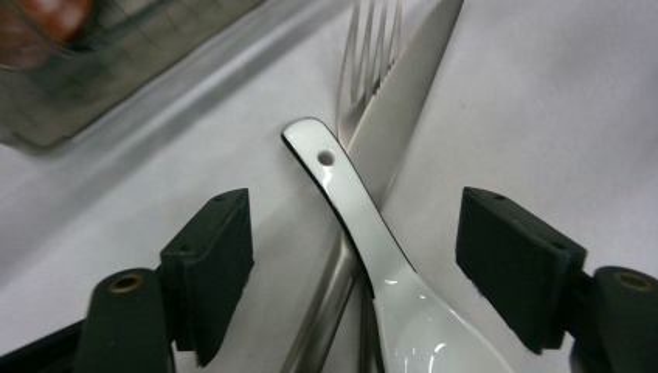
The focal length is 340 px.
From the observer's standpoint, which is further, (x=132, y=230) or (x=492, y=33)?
(x=492, y=33)

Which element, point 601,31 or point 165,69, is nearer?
point 165,69

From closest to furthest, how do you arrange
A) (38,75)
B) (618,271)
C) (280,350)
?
(618,271) < (38,75) < (280,350)

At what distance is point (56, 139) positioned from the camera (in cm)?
11.5

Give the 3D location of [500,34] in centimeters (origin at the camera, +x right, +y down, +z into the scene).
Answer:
(8.3, -7.3, 16.1)

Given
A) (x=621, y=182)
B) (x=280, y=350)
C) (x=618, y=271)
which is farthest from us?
(x=621, y=182)

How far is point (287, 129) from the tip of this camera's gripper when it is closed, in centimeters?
3.9

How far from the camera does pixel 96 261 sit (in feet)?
0.374

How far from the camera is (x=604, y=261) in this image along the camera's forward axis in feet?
0.468

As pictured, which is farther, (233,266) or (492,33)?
(492,33)

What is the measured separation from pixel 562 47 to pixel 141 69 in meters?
0.190

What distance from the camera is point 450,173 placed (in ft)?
0.463

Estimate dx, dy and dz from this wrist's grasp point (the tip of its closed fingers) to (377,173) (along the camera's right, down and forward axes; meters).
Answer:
(0.009, -0.012, 0.011)

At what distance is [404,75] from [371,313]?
0.294 feet

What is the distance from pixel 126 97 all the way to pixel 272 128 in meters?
0.054

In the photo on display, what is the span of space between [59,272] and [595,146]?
223 millimetres

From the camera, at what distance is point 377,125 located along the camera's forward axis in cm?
12.7

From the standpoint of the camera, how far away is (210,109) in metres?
0.132

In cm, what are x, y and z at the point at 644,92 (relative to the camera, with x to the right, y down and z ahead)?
(15.8, -4.7, 16.7)

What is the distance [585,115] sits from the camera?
0.519 ft

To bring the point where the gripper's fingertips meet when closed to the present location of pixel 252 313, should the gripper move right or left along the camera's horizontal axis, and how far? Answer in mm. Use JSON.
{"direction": "left", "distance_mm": 36}

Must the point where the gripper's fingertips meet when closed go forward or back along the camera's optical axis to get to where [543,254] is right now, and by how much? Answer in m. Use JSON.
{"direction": "back", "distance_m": 0.046}

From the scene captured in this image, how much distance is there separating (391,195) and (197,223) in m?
0.081

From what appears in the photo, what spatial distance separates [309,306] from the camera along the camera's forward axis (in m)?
0.120

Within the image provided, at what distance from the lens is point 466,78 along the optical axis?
0.153 m

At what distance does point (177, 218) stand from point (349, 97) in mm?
81

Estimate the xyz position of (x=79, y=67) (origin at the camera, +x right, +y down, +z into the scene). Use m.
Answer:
(-0.074, -0.036, 0.100)
